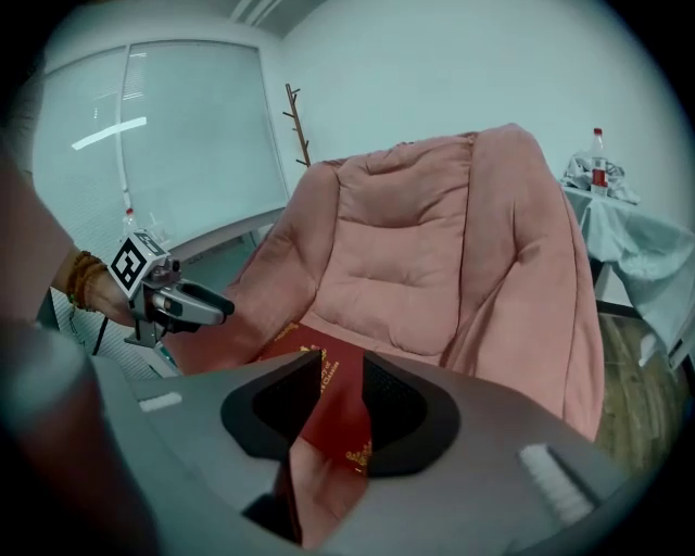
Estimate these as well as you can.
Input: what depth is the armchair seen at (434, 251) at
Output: ~31.6 centimeters.
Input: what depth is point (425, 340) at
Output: ~28.8 centimeters.
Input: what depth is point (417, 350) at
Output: ~29.8 centimeters.
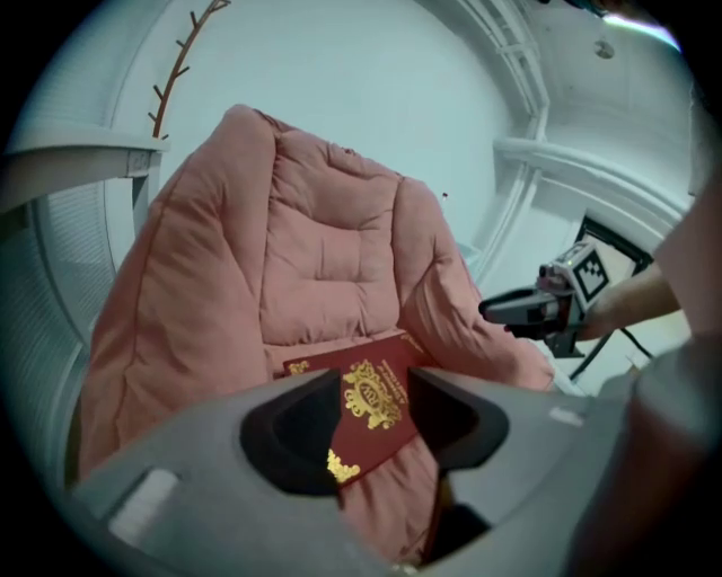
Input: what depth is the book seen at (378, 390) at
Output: ~24.3 centimeters.
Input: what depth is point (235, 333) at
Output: ~15.8 centimeters.
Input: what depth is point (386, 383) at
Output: ~25.7 centimeters.
